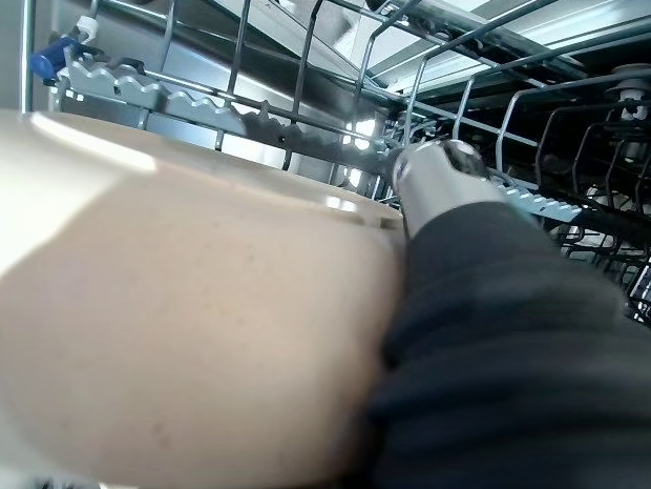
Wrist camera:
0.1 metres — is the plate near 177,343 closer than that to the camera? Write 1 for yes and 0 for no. 1
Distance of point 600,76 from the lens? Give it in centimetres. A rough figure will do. 21 centimetres
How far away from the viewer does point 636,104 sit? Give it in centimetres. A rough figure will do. 20 centimetres
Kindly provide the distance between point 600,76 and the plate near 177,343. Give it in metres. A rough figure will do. 0.28 metres
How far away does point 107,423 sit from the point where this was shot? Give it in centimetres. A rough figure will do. 5 centimetres
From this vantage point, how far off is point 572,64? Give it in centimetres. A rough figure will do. 21 centimetres
